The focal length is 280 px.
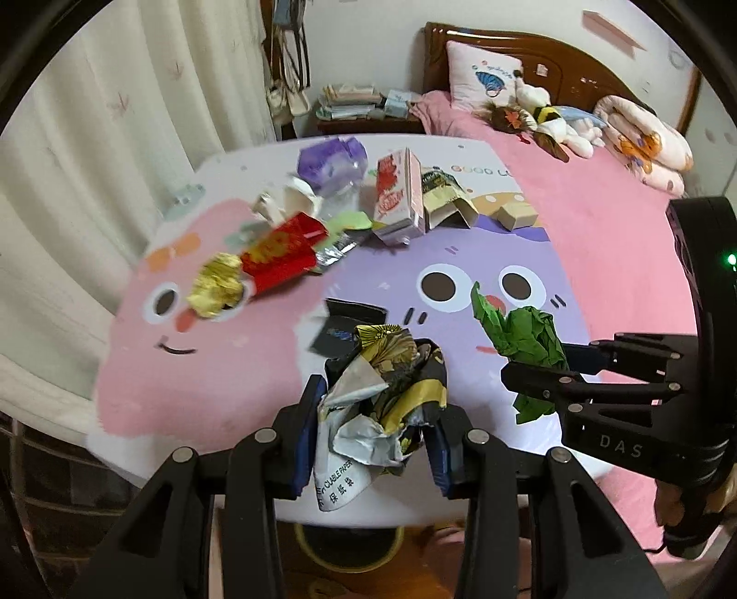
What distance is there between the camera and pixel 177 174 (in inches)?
17.99

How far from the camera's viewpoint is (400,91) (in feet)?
3.517

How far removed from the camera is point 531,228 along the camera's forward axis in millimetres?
367

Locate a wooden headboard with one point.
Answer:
(567, 69)

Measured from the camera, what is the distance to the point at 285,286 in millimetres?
325

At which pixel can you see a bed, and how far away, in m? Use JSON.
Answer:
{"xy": [598, 220], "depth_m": 0.593}

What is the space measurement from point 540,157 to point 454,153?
1.869ft

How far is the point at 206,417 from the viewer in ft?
0.805

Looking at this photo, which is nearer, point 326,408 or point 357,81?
point 326,408

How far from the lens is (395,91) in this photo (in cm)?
105.1

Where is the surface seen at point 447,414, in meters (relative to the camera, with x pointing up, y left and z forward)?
(-0.036, -0.028, 0.091)

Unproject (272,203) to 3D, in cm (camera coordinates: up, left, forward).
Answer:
(12.5, 11.0, 30.2)

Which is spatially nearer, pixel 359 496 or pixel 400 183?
pixel 359 496

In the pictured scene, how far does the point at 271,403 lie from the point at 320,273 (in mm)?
156

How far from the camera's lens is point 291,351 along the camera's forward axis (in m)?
0.282

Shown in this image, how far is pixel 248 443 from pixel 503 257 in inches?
14.10

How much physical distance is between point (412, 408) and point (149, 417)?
0.321 metres

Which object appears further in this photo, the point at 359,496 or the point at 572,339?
the point at 572,339

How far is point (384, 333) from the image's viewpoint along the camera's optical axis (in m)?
0.115
